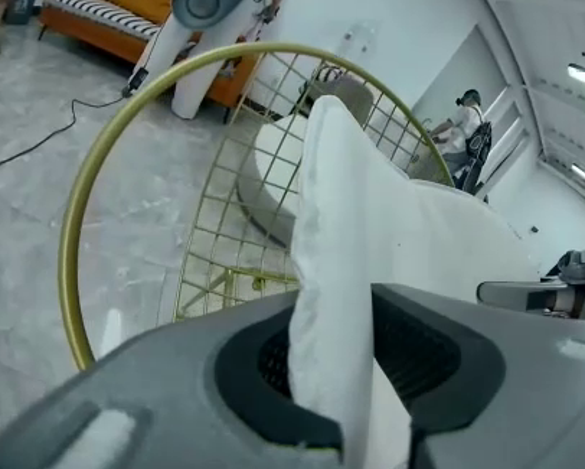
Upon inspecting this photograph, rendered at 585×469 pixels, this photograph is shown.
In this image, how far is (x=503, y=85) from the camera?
182.7 cm

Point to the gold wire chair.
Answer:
(64, 250)

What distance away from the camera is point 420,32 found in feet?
4.496

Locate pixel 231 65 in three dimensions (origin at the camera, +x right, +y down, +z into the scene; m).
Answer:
(-0.503, -1.135, 1.266)

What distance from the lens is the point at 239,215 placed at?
103.7cm

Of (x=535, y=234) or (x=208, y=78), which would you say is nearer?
(x=208, y=78)

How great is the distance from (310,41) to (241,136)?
3.765 feet

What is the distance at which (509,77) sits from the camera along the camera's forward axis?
1653 millimetres

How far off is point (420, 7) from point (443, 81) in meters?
1.014

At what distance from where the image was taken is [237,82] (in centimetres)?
125.1

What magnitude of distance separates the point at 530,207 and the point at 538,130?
215.3cm

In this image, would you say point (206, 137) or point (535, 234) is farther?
point (535, 234)

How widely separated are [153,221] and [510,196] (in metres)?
7.046

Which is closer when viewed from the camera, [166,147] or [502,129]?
[166,147]

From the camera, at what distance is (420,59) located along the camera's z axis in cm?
160.6

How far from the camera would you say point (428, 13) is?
1.198 metres

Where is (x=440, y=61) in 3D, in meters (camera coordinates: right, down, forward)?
(1.647, -1.986, 1.604)

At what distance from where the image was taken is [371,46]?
1534 millimetres
